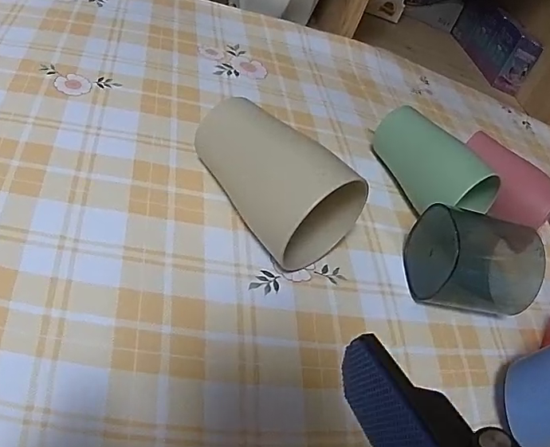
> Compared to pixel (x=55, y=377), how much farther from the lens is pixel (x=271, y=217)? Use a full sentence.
The distance from the camera to pixel (x=271, y=217) exceeds that to pixel (x=55, y=377) by 68 mm.
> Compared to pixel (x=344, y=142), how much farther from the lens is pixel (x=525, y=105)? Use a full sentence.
The distance from the camera to pixel (x=525, y=105) exceeds that to pixel (x=344, y=142) by 357 mm.
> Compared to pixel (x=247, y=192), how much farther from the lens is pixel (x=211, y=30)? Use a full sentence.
The distance from the camera to pixel (x=211, y=30) exceeds that to pixel (x=247, y=192) by 197 mm.
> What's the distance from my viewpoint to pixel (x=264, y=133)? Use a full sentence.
The distance between the lens and pixel (x=264, y=133) is 299 mm.
